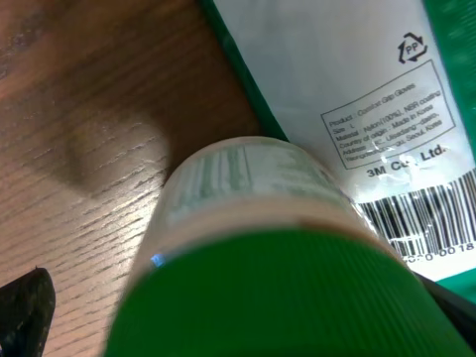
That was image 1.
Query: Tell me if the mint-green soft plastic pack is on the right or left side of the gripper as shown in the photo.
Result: right
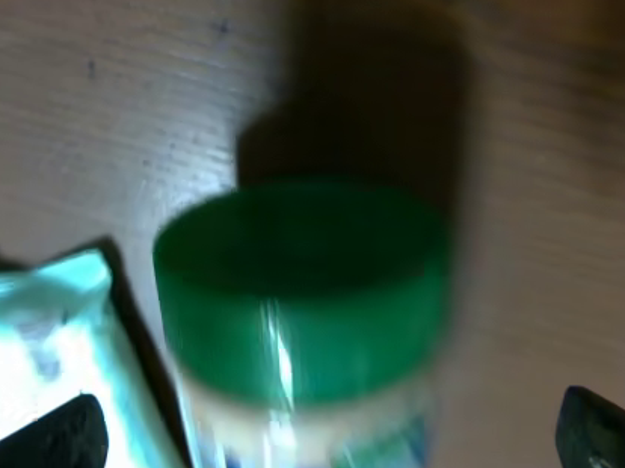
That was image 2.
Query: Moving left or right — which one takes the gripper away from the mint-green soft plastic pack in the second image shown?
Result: right
